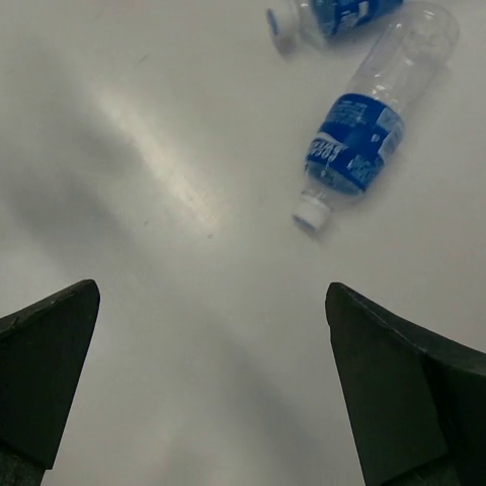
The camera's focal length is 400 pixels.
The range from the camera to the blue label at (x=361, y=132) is 32.2 centimeters.
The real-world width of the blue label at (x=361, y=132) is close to 6.0 centimeters.
